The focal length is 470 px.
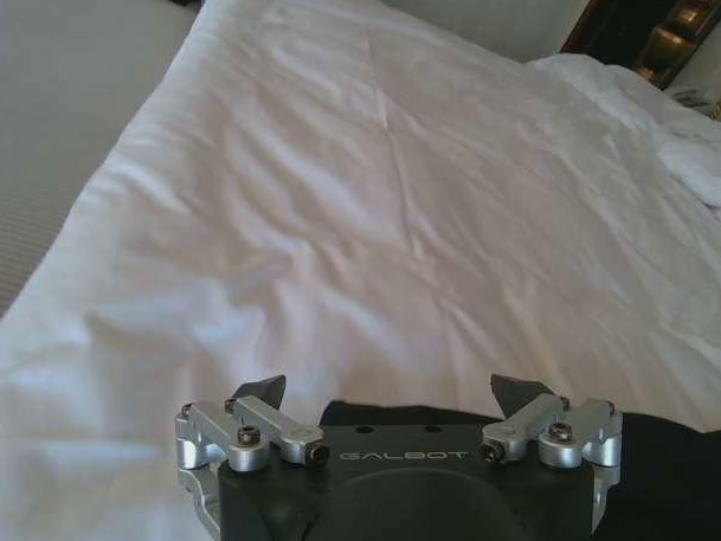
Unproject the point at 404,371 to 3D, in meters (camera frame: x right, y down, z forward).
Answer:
(0.032, 0.073, 0.338)

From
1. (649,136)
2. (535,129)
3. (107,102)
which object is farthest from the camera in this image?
(649,136)

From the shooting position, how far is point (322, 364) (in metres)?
0.327

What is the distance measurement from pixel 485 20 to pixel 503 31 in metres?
0.159

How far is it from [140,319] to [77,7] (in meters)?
1.089

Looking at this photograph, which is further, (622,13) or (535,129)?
(622,13)

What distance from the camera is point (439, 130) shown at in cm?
74.8

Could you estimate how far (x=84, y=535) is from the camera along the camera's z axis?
0.694 feet

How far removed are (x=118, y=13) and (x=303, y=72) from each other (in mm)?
669

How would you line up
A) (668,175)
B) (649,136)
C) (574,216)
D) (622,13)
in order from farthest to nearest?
(622,13) → (649,136) → (668,175) → (574,216)

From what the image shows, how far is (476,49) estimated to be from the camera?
1424 millimetres

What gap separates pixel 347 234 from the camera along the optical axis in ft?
1.501

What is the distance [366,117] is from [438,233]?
27.5cm

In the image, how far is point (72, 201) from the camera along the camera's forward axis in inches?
23.98

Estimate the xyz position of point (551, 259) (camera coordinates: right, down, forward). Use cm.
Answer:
(23.6, -1.3, 57.6)

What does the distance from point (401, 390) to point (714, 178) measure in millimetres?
1070

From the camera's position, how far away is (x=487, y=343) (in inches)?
14.99

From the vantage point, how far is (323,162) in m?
0.539

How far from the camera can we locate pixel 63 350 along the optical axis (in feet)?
0.893

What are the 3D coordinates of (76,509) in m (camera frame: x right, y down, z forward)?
(-0.134, 0.113, 0.218)

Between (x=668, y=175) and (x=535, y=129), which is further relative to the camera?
(x=668, y=175)

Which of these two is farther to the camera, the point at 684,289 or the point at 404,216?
the point at 684,289

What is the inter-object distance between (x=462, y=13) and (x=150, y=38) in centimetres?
276.3
